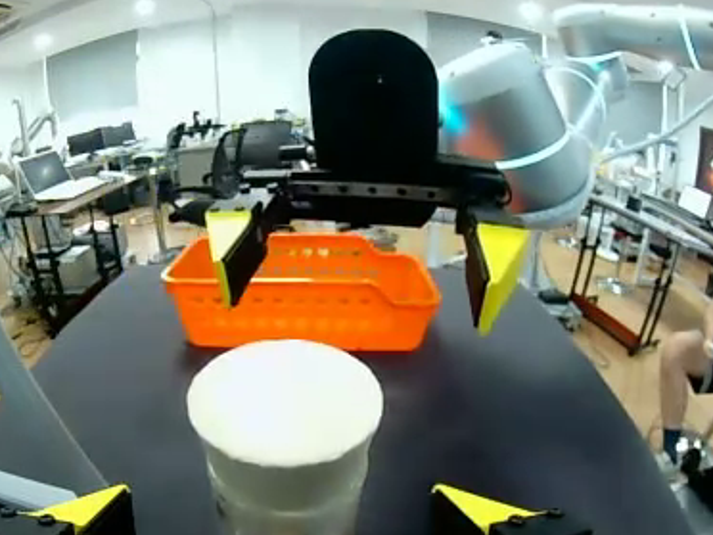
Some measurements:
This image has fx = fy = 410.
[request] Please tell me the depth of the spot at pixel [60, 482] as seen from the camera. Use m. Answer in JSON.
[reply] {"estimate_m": 0.23}
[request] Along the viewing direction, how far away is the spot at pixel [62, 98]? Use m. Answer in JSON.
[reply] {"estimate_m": 4.44}
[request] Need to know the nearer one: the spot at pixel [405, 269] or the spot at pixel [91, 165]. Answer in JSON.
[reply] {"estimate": "spot at pixel [405, 269]"}
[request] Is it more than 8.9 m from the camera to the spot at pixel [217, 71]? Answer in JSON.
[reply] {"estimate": false}
